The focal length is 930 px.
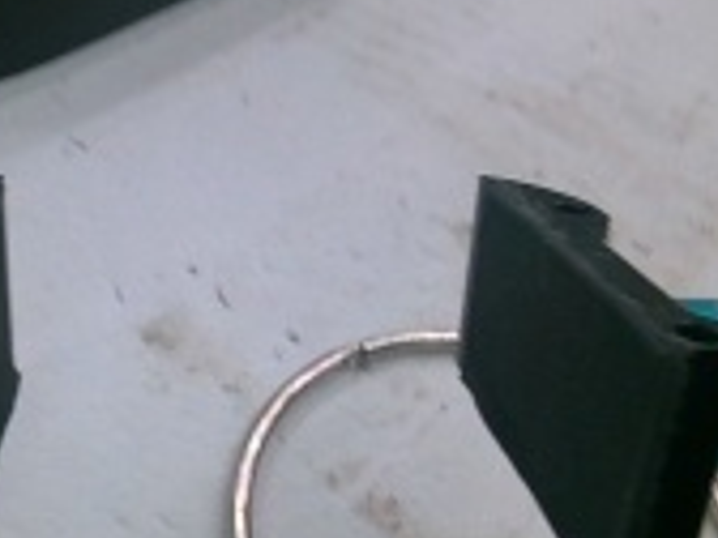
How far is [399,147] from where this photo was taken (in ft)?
0.774

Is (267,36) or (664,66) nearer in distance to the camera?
(267,36)

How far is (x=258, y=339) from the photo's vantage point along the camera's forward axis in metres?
0.183

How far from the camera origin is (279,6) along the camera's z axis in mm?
272

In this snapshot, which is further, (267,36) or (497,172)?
(267,36)

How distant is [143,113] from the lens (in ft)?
0.733

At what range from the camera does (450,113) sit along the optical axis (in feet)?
0.822

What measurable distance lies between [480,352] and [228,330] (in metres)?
0.080

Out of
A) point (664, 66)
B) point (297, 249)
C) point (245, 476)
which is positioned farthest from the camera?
point (664, 66)

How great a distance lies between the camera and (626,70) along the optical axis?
284 mm

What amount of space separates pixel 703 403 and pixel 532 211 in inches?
1.13

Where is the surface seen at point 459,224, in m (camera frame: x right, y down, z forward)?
(0.021, -0.010, 0.220)

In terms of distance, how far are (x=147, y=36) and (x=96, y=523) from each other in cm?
14.6

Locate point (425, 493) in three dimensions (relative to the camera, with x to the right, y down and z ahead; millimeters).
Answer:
(10, 39, 168)

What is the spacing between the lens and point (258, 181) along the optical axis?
0.705 ft

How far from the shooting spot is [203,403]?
0.553ft

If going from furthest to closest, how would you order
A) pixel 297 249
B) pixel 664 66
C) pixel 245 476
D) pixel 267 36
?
pixel 664 66 > pixel 267 36 > pixel 297 249 > pixel 245 476

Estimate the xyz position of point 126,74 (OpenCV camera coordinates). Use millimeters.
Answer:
(-60, -50, 233)

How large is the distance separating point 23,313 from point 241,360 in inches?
1.70

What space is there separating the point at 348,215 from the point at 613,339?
0.433 ft

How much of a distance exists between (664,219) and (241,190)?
3.95 inches

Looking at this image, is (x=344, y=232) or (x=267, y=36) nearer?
(x=344, y=232)

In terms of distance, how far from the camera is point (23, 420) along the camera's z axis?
0.156 m
